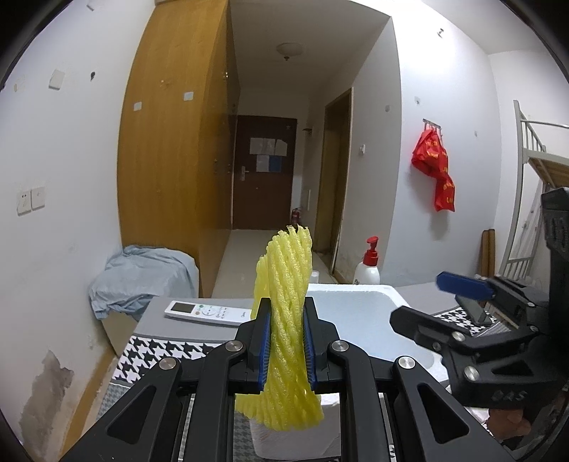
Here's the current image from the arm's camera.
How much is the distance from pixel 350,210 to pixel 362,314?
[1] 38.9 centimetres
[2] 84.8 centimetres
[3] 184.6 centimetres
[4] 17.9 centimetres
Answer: 3
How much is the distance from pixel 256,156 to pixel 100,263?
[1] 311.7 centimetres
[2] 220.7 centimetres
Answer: 1
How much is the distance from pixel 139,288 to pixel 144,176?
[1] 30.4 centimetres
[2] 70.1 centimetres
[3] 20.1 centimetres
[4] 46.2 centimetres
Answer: 2
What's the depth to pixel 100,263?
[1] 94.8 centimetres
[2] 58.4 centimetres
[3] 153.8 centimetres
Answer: 1
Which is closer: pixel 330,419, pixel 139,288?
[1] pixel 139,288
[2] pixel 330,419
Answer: 2
